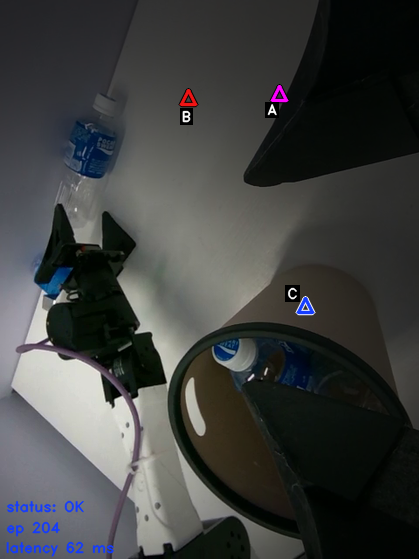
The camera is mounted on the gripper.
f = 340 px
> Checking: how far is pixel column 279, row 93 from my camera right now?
0.426 metres
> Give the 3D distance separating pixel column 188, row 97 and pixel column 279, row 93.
0.128 metres
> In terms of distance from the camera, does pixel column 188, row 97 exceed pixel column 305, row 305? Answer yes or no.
yes
